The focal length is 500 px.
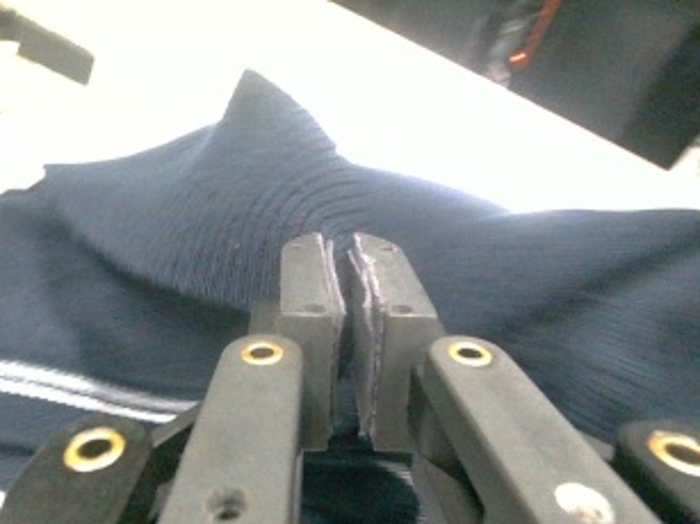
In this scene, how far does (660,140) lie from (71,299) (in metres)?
1.727

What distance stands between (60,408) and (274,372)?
129 millimetres

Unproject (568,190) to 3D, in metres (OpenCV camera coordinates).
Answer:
(0.159, -0.053, 0.380)

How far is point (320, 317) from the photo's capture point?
0.283 ft

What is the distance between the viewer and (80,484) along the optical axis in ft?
0.168

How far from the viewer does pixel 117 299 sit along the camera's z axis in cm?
17.9

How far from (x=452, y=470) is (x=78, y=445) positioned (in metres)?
0.052

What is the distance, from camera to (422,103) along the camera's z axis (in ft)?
1.443

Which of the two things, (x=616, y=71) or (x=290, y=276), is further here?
(x=616, y=71)

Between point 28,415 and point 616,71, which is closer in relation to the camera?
point 28,415

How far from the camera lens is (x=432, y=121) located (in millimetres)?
413

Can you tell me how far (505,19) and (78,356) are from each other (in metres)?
1.955

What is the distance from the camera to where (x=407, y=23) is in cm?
152.4

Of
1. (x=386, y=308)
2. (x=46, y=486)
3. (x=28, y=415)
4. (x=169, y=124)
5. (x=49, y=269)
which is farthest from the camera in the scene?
(x=169, y=124)

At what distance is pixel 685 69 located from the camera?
1441 mm

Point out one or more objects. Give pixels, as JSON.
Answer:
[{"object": "navy garment", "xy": [158, 238]}]

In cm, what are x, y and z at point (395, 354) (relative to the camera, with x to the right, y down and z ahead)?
(0.8, 1.6, 8.8)

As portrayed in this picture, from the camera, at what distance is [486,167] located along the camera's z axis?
0.374 m
